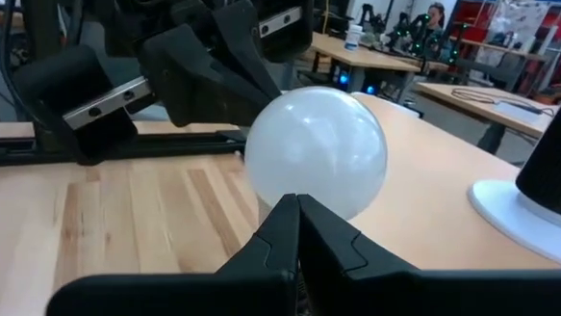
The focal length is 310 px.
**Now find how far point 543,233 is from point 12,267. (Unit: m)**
0.84 m or so.

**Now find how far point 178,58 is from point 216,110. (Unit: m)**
0.03 m or so.

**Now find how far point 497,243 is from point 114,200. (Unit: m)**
0.66 m or so.

